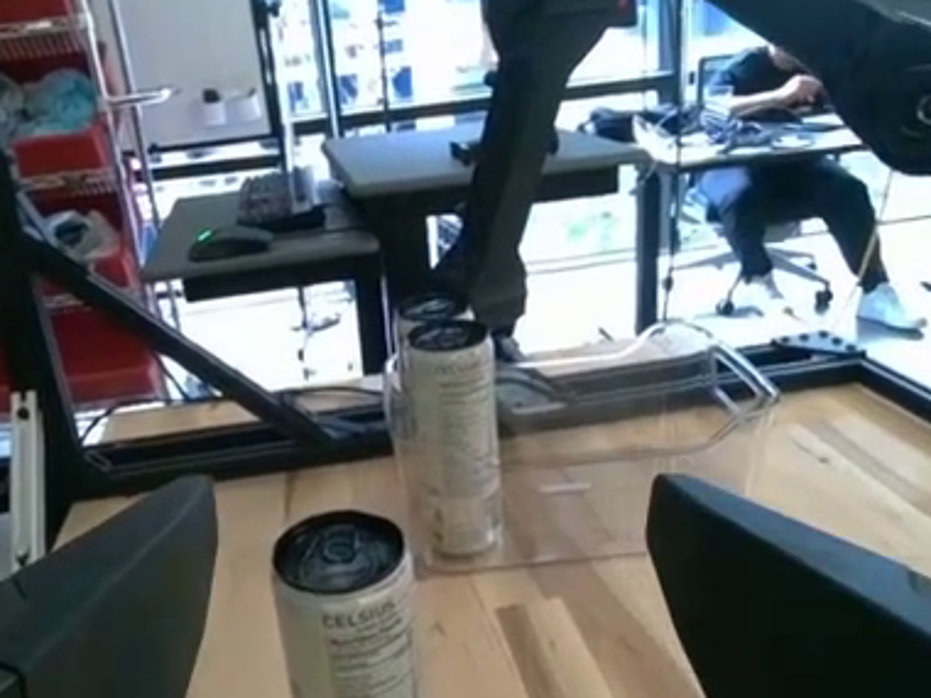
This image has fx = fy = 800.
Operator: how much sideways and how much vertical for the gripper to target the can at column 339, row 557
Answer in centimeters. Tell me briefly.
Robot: Shift it 2.2 cm left and 12.4 cm down.
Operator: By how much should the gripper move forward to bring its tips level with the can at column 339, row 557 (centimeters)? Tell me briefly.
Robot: About 17.2 cm.
